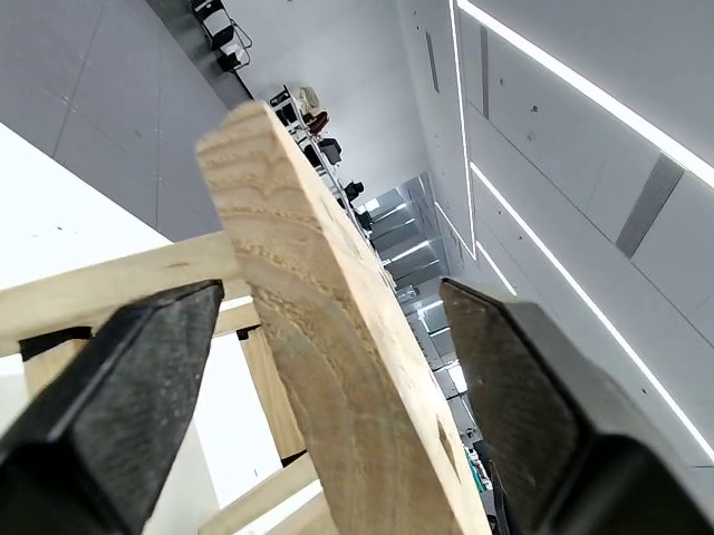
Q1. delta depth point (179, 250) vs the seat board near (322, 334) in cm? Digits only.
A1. 4.9

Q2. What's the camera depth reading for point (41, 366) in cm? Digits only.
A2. 13.6

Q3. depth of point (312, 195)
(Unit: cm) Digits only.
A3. 9.6

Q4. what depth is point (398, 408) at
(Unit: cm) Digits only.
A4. 7.1

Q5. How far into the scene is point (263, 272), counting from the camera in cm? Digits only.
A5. 8.5

